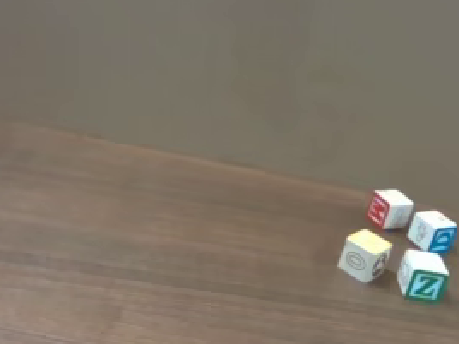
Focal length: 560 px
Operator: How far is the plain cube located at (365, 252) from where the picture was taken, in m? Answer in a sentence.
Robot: Measured from the camera, the plain cube located at (365, 252) is 0.460 meters away.
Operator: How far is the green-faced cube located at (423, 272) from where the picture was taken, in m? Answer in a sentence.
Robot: Measured from the camera, the green-faced cube located at (423, 272) is 0.447 meters away.
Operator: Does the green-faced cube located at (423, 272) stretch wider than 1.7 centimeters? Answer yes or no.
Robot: Yes.
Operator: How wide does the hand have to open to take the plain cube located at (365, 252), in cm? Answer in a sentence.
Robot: The physical width of the plain cube located at (365, 252) comes out to 3.7 centimeters.
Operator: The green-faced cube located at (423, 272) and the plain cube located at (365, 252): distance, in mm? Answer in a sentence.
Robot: The estimated distance from the plain cube located at (365, 252) to the green-faced cube located at (423, 272) is 49 millimeters.
